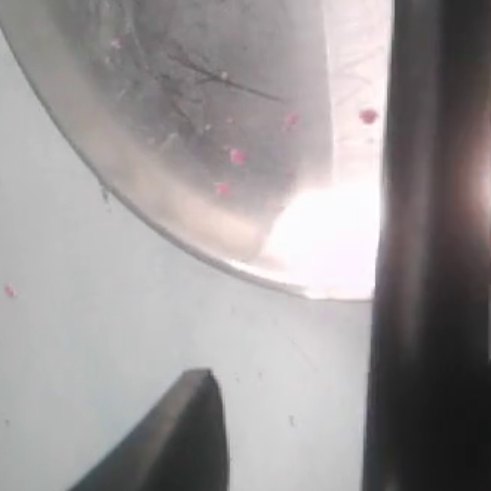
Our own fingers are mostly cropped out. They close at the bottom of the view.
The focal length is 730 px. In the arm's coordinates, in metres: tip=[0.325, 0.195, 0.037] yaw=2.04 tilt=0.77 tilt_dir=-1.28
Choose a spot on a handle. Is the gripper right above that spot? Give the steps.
Handle: pixel (432, 390)
Where the gripper would land: (478, 404)
Error right in the picture: about 0.018 m (measured in the arm's xy plane; from this camera angle, the point appears left of the landing spot)
Error up in the picture: about 0.021 m
Picture right, in the arm's axes = (cos(yaw), sin(yaw)) = (cos(2.04), sin(2.04)) = (-0.452, 0.892)
Picture up, in the arm's axes = (-sin(yaw), cos(yaw)) = (-0.892, -0.452)
Move = error right * picture right + error up * picture up = 0.018 * (-0.452, 0.892) + 0.021 * (-0.892, -0.452) = (-0.027, 0.007) m
Target = tip + move = (0.325, 0.195) + (-0.027, 0.007) = (0.298, 0.202) m
Distance to move = sqrt((-0.027)^2 + 0.007^2) = 0.028 m
Lined up (within 0.02 m)? 0.028 >= 0.02, so no
